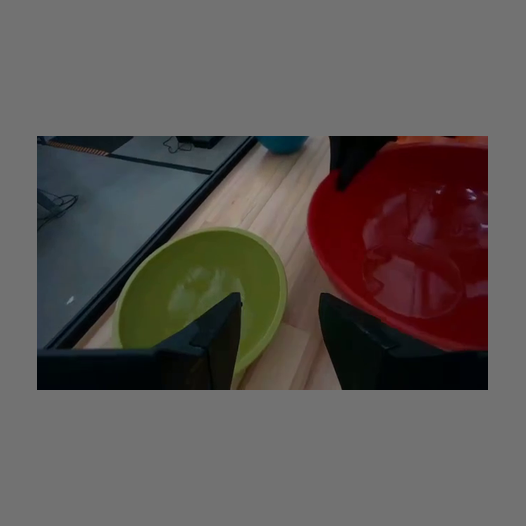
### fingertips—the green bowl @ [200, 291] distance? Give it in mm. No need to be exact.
Something like 232 millimeters.

